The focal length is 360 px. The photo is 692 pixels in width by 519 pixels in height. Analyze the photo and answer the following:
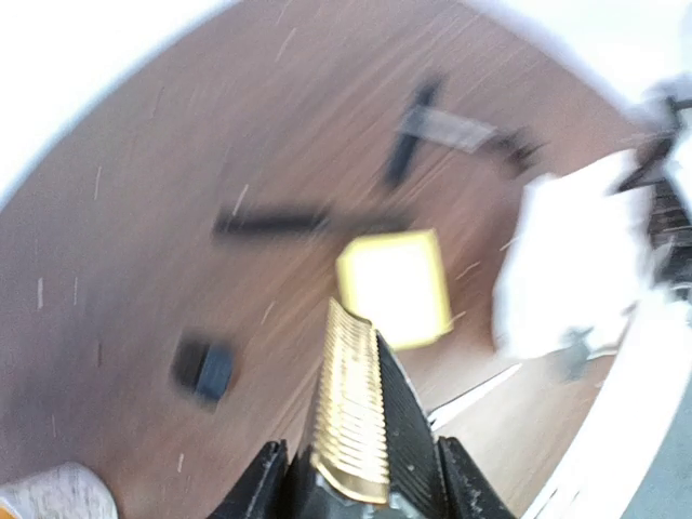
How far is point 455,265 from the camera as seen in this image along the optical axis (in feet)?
1.12

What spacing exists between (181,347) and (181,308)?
0.119ft

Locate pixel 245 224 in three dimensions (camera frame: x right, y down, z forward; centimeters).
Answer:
(-10.5, -4.4, 33.6)

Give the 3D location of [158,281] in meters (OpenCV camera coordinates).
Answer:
(-0.189, 0.010, 0.314)

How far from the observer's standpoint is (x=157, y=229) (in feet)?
1.08

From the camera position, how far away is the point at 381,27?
43.0 cm

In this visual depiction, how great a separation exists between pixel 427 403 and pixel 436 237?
15.7 cm

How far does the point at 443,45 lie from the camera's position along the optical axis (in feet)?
1.41

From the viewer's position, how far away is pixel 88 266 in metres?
0.31

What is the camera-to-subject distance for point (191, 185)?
344mm

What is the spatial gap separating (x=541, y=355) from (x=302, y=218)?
27.0 centimetres

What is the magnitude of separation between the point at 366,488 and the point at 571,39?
673 mm

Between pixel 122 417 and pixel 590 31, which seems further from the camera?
pixel 590 31

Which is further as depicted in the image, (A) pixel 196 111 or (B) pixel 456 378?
(A) pixel 196 111

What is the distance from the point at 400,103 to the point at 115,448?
18.72 inches

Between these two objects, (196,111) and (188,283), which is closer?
(188,283)

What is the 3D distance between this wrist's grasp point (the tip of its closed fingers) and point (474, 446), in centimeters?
25.3

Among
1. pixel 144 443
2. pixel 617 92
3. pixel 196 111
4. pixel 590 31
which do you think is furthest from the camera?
pixel 617 92

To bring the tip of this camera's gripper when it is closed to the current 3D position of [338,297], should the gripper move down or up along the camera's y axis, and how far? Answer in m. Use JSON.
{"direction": "up", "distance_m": 0.029}

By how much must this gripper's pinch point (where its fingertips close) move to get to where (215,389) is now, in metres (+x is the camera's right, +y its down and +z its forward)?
(-0.119, 0.047, 0.187)

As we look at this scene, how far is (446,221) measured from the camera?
0.35m

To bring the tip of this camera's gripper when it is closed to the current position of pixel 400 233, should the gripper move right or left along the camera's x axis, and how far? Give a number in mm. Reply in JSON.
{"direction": "right", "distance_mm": 42}

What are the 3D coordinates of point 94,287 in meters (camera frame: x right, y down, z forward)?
(-0.267, 0.017, 0.307)

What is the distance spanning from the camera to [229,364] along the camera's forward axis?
288mm

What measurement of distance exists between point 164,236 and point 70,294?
0.417 ft

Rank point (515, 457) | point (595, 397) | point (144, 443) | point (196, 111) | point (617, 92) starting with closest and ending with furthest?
point (144, 443)
point (515, 457)
point (595, 397)
point (196, 111)
point (617, 92)

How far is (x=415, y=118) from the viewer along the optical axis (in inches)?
15.19
